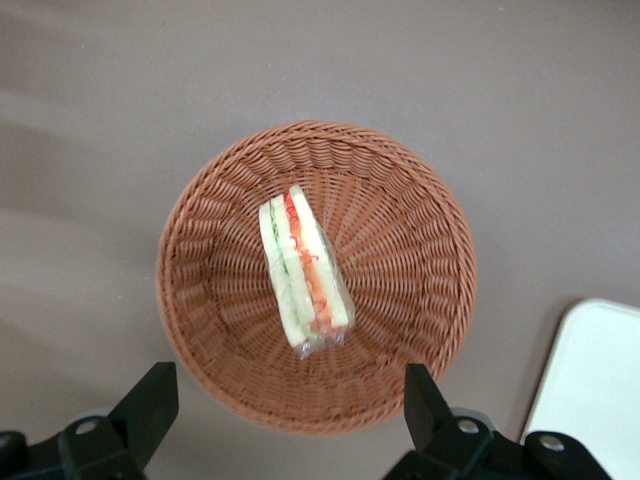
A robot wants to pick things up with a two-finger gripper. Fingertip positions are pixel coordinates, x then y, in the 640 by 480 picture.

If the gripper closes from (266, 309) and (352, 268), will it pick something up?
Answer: Yes

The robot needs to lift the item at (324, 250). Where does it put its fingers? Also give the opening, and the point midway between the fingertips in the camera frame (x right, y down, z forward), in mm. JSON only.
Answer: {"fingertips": [[257, 311], [359, 265]], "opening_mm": 90, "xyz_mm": [-12, 34, 309]}

